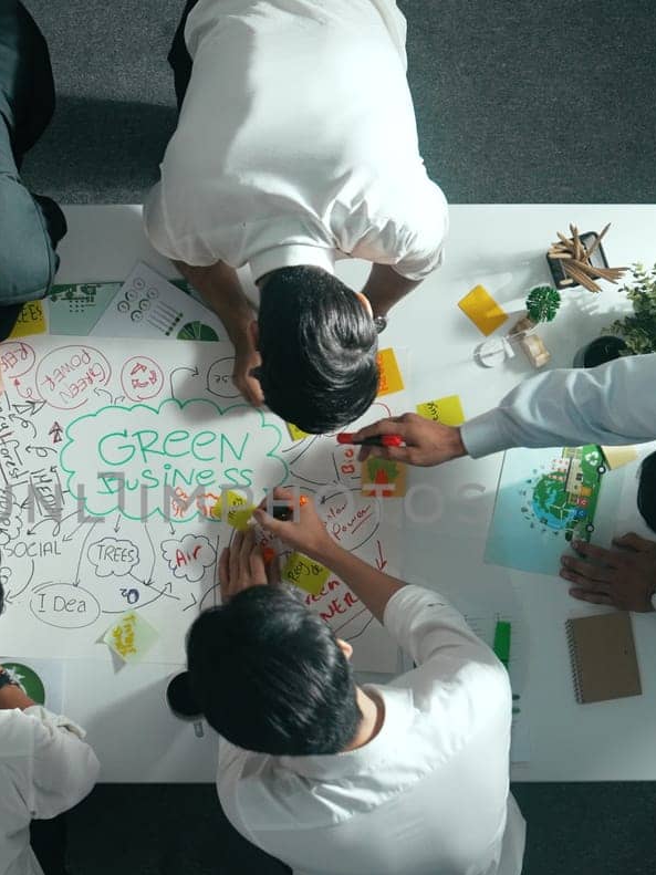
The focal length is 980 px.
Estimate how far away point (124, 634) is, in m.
1.75
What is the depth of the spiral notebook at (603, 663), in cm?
176.6
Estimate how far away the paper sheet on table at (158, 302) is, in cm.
178.3
